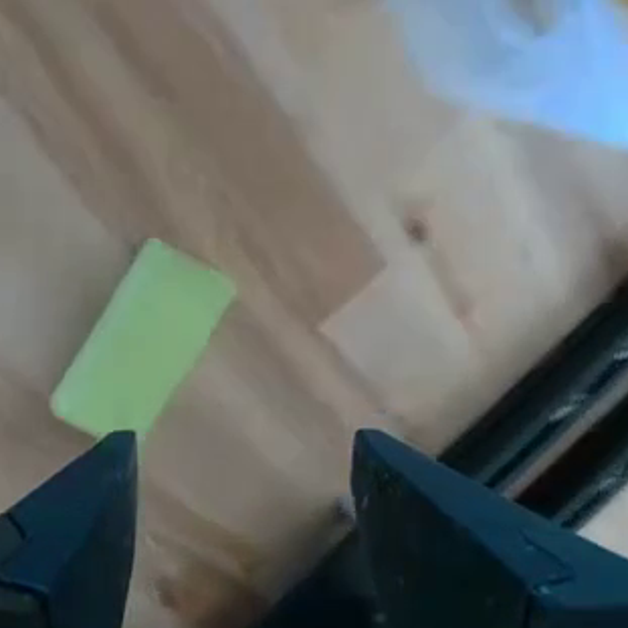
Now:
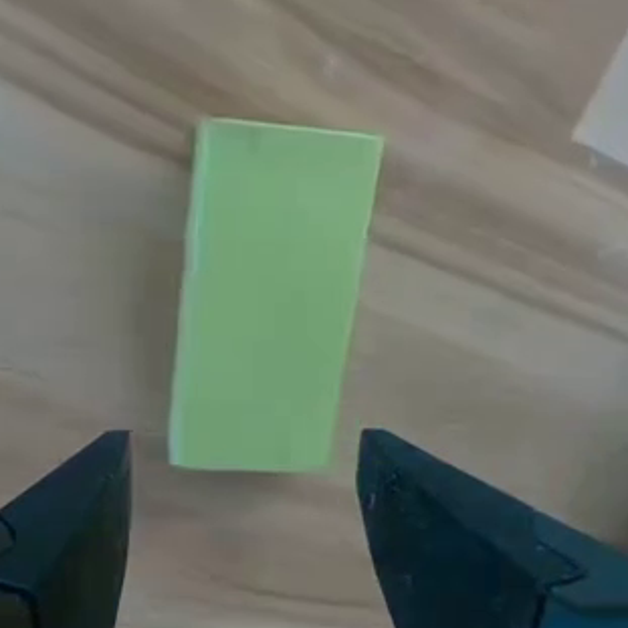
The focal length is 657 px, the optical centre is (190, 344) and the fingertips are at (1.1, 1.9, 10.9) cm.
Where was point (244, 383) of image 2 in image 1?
[117, 383]
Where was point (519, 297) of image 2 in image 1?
[265, 401]
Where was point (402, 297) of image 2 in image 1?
[211, 377]
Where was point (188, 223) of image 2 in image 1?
[120, 284]
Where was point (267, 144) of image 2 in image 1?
[184, 269]
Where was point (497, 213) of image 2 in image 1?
[274, 352]
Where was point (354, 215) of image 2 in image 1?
[211, 324]
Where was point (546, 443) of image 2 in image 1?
[245, 486]
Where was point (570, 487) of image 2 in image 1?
[248, 517]
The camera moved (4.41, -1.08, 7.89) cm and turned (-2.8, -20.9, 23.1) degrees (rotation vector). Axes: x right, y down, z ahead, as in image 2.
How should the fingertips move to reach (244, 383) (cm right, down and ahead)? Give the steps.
In image 1: (117, 383)
Lens distortion: small
Corrected for the turn = (117, 383) rotated by (2.8, 20.9, -23.1) degrees = (369, 329)
Disparity in x = 369 - 244 = 125 px
Pixels from centre = 369 - 190 = 179 px
Depth = (focal length * move right - pixels from centre * move ahead) / disparity = (657 * 4.41 - 179 * 7.89) / 125 = (2897.37 - 1412.31) / 125 = 1485.06 / 125 = 11.9 cm
Right of the camera = (x - centre x) * depth / focal length = (244 - 190) * 11.9 / 657 = 1.0 cm
Down from the camera = (y - centre y) * depth / focal length = (383 - 344) * 11.9 / 657 = 0.7 cm
From the fingertips = (right, down, depth) - fingertips = (1.0, 0.7, 11.9) - (1.1, 1.9, 10.9) = (-0.1, -1.2, 1.0) cm
Would the fingertips close on that exact spot? maybe
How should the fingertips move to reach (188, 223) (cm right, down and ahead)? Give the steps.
In image 1: (120, 284)
Lens distortion: small
Corrected for the turn = (120, 284) rotated by (2.8, 20.9, -23.1) degrees = (332, 235)
Disparity in x = 332 - 188 = 144 px
Pixels from centre = 332 - 190 = 142 px
Depth = (focal length * move right - pixels from centre * move ahead) / disparity = (657 * 4.41 - 142 * 7.89) / 144 = (2897.37 - 1120.38) / 144 = 1776.99 / 144 = 12.3 cm
Right of the camera = (x - centre x) * depth / focal length = (188 - 190) * 12.3 / 657 = 0.0 cm
Down from the camera = (y - centre y) * depth / focal length = (223 - 344) * 12.3 / 657 = -2.3 cm
From the fingertips = (right, down, depth) - fingertips = (0.0, -2.3, 12.3) - (1.1, 1.9, 10.9) = (-1.1, -4.2, 1.4) cm
Would the fingertips close on that exact spot? no
